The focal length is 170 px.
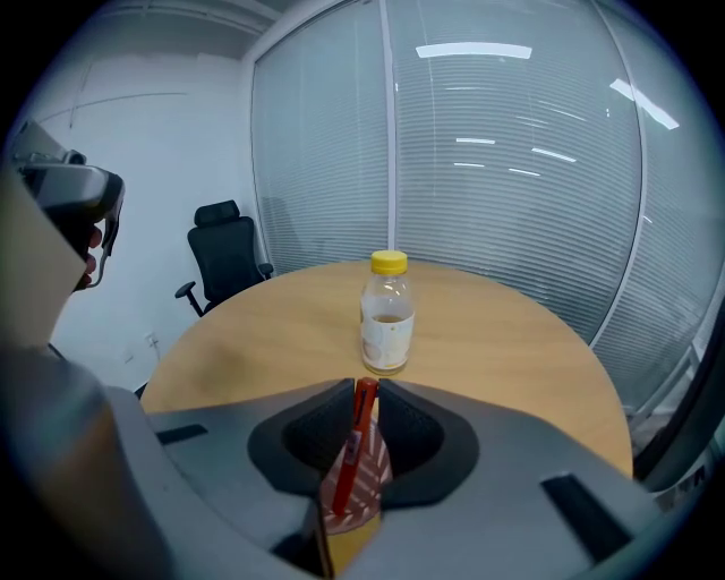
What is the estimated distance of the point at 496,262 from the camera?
23.63 inches

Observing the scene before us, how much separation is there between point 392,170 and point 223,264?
1325 mm

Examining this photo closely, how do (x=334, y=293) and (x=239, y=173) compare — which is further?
(x=239, y=173)

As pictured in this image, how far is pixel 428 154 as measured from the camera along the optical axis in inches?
22.08

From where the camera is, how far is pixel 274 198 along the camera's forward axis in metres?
1.064

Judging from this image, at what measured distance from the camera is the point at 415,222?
71.1 cm

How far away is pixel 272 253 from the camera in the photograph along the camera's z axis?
1.322 meters

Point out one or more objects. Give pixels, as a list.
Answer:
- thin red pen [359, 436]
- pen holder [367, 486]

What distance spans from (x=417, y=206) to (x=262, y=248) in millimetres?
1271

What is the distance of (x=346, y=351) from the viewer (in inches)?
11.81

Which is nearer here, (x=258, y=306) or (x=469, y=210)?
(x=258, y=306)

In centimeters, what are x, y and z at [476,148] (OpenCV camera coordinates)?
(42.4, -52.9, 46.5)

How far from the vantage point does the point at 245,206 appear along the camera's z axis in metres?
1.233

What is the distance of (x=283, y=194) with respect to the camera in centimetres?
100.8

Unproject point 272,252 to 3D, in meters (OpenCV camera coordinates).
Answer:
(-0.762, -0.313, 1.318)

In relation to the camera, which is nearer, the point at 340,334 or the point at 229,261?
the point at 340,334

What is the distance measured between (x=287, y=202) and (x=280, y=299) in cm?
86.1

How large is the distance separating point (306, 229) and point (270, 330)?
0.848 m
